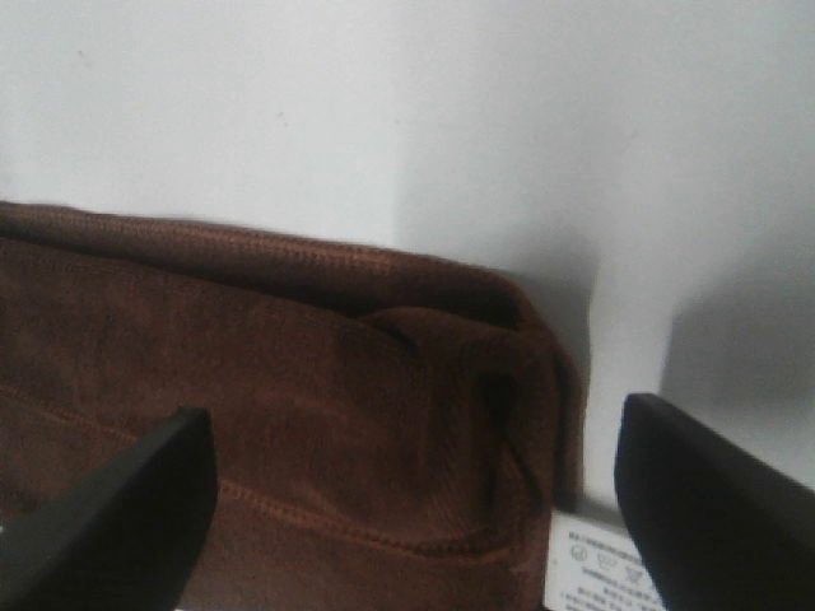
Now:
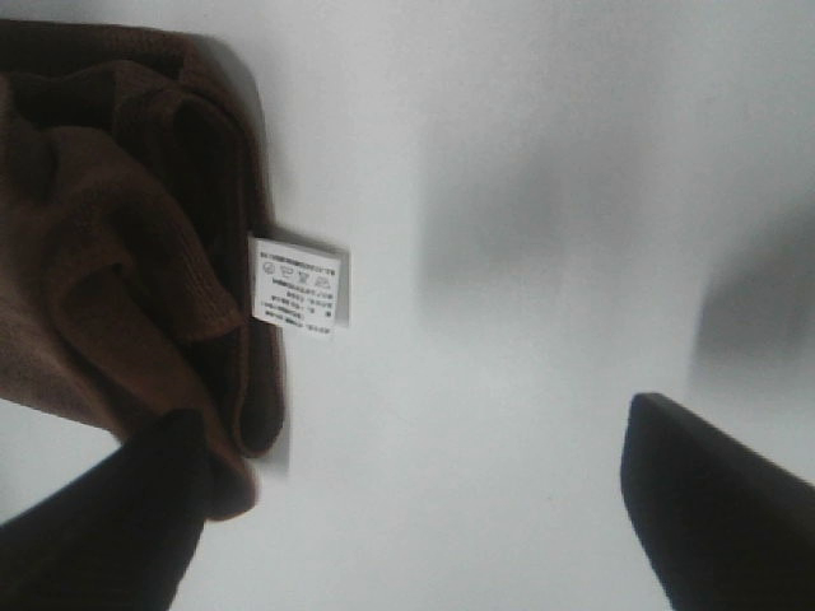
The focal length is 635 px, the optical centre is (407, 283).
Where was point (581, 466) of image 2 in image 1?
out of view
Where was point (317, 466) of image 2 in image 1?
out of view
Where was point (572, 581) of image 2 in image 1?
out of view
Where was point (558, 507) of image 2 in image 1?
out of view
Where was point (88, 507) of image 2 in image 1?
on the gripper
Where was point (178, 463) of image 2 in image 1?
on the gripper
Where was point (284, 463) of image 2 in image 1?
out of view
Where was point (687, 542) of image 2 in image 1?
on the gripper
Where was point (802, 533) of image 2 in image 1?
on the gripper
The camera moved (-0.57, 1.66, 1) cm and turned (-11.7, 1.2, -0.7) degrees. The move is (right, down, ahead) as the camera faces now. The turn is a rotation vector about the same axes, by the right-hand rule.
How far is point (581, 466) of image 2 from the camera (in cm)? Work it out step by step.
Match in image 1: out of view, so can't triangulate
Depth ≈ 16.5 cm
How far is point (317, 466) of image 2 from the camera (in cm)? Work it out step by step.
Match in image 1: out of view, so can't triangulate
Depth ≈ 21.3 cm
